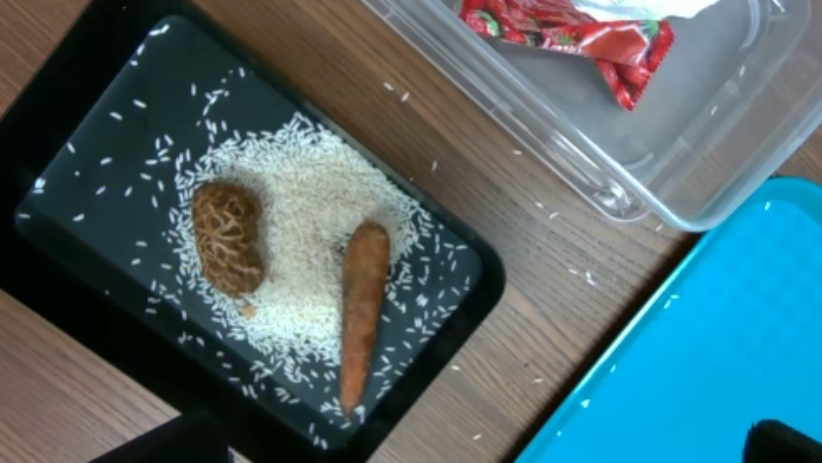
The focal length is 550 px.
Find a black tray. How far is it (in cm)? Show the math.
Location: (56, 264)
Edge pixels: (24, 92), (418, 394)
Span in pixels = √((418 - 24)² + (394 - 92)²) = 496 px
True span ≈ 27.7 cm
Distance from the camera = focal length × true span / span in pixels = 550 × 27.7 / 496 = 30.7 cm
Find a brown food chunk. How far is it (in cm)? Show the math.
Location: (227, 207)
Edge pixels: (225, 182), (230, 296)
Span in pixels = √((230 - 225)² + (296 - 182)²) = 114 px
True span ≈ 6.7 cm
Distance from the camera = focal length × true span / span in pixels = 550 × 6.7 / 114 = 32.3 cm
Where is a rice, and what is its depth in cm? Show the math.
Location: (321, 188)
Edge pixels: (223, 319), (343, 141)
Span in pixels = √((343 - 223)² + (319 - 141)²) = 215 px
True span ≈ 13.5 cm
Distance from the camera = focal length × true span / span in pixels = 550 × 13.5 / 215 = 34.5 cm
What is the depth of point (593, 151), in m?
0.258
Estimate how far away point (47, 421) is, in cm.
34.2
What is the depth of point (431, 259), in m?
0.348
